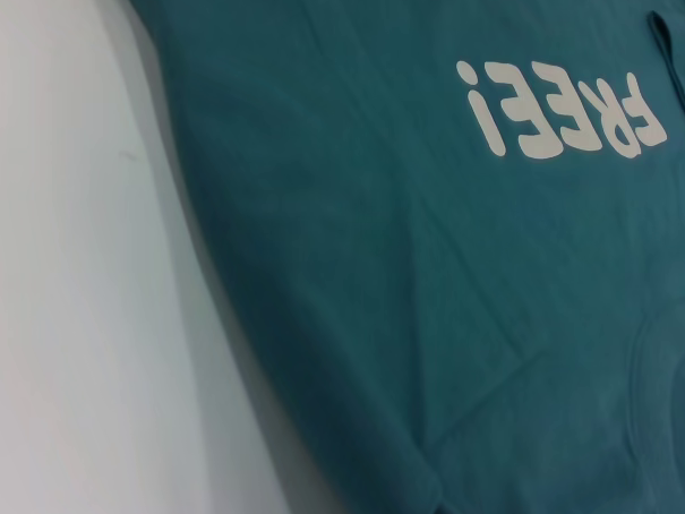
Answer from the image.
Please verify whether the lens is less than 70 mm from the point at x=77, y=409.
no
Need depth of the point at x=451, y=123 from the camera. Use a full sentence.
Along the camera's viewing axis, the point at x=451, y=123 is 292 mm out.
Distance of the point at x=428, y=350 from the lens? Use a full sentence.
The point at x=428, y=350 has a depth from the camera of 227 mm.
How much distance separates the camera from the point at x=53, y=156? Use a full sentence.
From the lens, the point at x=53, y=156 is about 191 mm away.
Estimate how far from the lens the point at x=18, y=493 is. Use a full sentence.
The point at x=18, y=493 is at a depth of 152 mm.
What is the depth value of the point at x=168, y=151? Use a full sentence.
From the lens, the point at x=168, y=151 is about 213 mm away.
